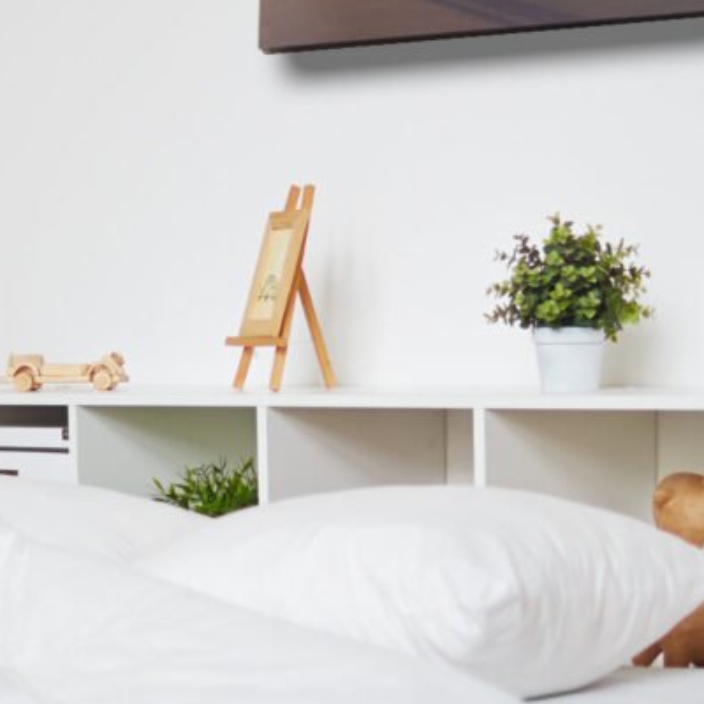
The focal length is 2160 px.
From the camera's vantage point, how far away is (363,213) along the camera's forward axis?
11.3 ft

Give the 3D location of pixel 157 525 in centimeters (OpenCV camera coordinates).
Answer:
(-23, 20, 256)

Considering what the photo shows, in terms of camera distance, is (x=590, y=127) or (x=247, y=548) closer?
(x=247, y=548)

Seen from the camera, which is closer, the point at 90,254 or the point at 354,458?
the point at 354,458

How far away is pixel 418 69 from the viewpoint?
336cm

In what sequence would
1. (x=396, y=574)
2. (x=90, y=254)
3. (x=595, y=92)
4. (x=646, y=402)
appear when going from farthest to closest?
(x=90, y=254) → (x=595, y=92) → (x=646, y=402) → (x=396, y=574)

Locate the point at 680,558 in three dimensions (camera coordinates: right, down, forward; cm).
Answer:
(34, 22, 224)

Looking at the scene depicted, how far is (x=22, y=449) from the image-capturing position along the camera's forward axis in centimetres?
338

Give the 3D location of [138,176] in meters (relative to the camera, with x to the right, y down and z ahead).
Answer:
(-0.37, -0.30, 3.76)

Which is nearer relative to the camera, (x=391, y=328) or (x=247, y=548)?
(x=247, y=548)

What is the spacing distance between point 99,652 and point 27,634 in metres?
0.15

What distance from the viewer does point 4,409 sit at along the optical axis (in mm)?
3694

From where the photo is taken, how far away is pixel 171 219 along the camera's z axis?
12.2 feet

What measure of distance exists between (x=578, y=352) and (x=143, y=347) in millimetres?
1097

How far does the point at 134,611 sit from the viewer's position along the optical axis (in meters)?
2.04

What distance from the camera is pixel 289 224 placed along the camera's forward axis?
332 cm

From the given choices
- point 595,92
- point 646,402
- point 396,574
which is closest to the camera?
point 396,574

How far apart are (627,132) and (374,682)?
1.53m

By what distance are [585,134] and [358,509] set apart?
1121 mm

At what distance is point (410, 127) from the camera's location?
11.1 feet

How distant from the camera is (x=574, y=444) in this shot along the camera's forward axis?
2.96 m

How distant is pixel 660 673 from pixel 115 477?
1246 mm

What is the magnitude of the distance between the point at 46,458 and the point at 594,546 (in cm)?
138
